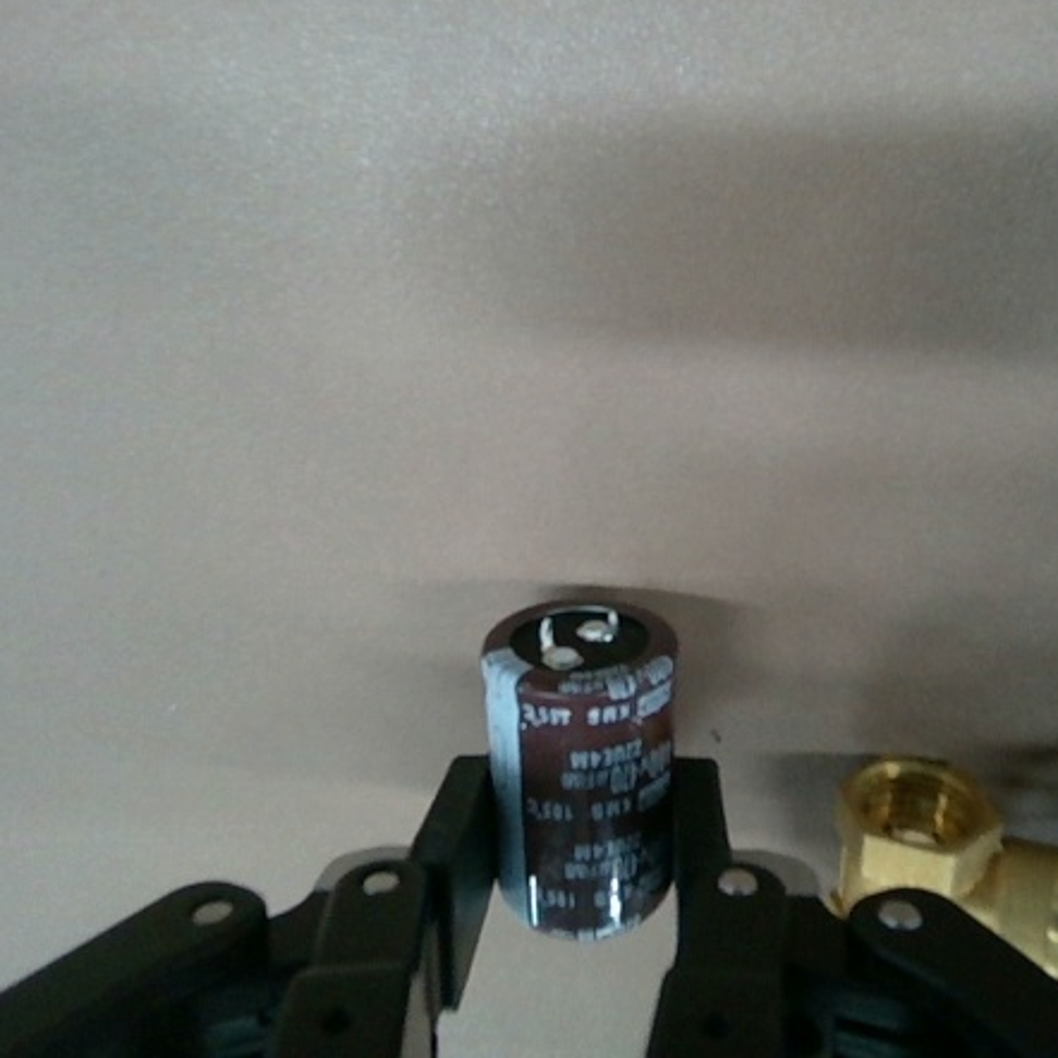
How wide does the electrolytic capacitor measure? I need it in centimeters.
2.7cm
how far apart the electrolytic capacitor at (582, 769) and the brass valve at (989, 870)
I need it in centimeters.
6.9cm
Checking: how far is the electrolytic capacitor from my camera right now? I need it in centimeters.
13.4cm
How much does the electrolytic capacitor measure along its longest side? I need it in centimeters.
5.1cm
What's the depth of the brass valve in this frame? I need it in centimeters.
14.8cm
